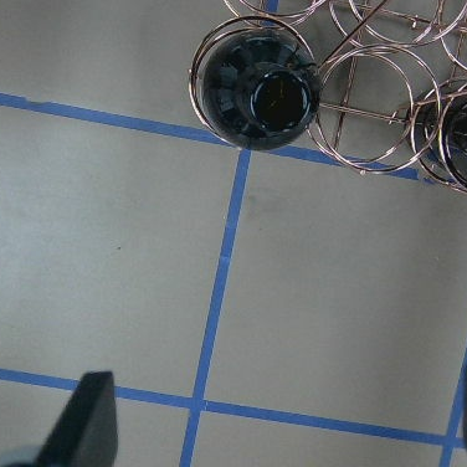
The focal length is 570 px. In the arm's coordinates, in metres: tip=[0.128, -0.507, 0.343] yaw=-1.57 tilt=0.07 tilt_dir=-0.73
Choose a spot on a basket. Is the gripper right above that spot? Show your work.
Basket: pixel (389, 6)
Spot straight below the gripper: (240, 219)
Offset right in the picture: about 0.130 m
Offset up in the picture: about 0.180 m
Picture right, in the arm's axes = (cos(yaw), sin(yaw)) = (cos(-1.57), sin(-1.57)) = (0.001, -1.000)
Picture up, in the arm's axes = (-sin(yaw), cos(yaw)) = (1.000, 0.001)
Move = offset right * picture right + offset up * picture up = 0.130 * (0.001, -1.000) + 0.180 * (1.000, 0.001) = (0.180, -0.130) m
Goal = tip + move = (0.128, -0.507) + (0.180, -0.130) = (0.308, -0.637) m
Distance to move = sqrt(0.180^2 + (-0.130)^2) = 0.222 m
Lined up (within 0.02 m)? 0.222 >= 0.02, so no
